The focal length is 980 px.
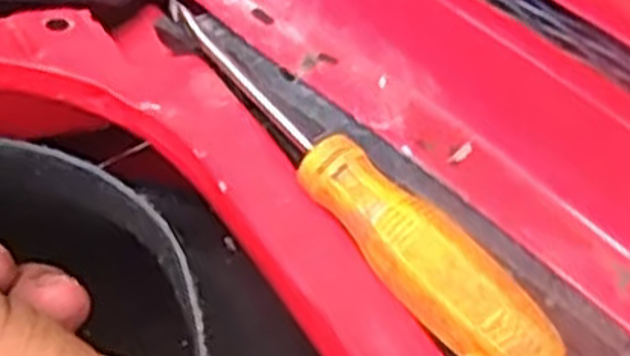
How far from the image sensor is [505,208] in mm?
287

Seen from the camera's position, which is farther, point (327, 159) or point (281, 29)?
point (281, 29)

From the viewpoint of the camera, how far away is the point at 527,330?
9.90 inches

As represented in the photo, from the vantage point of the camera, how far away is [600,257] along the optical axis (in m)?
0.277

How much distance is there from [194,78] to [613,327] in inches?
5.92

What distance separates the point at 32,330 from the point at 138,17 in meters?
0.216

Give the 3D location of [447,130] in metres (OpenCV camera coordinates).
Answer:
(0.041, -0.014, 0.299)

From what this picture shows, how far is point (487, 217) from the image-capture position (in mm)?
289

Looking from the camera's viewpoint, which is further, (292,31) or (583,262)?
(292,31)

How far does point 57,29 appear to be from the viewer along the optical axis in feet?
1.051

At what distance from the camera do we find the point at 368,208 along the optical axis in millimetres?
274

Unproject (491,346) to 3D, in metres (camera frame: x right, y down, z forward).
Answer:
(0.045, 0.043, 0.252)

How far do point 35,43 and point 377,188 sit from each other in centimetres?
12.3

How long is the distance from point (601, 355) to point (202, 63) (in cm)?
15.5

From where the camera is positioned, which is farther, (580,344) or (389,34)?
(389,34)

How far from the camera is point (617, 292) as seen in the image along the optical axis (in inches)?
10.68

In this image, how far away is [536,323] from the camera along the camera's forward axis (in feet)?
0.829

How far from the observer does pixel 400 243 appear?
26.5 cm

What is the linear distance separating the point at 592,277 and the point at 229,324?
0.117m

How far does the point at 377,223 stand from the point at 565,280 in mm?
56

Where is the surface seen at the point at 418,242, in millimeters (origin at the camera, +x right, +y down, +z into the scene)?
(28, 17, 264)
